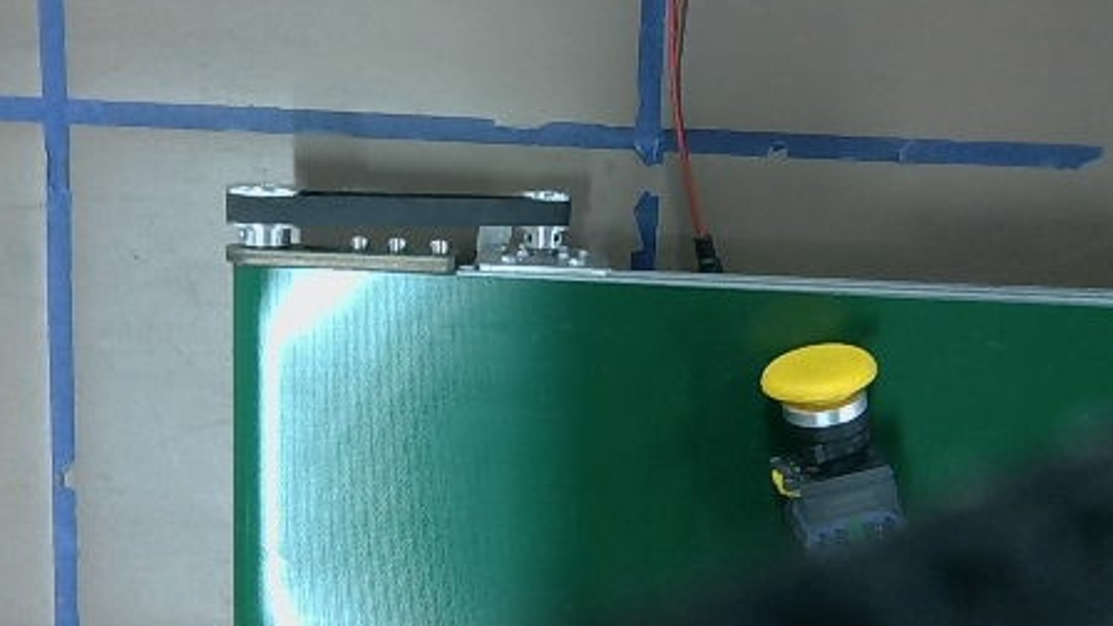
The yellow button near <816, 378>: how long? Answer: Approximately 4.1 cm.
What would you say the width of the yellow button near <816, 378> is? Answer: Approximately 2.2 cm.
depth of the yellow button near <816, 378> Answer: Approximately 40.2 cm.
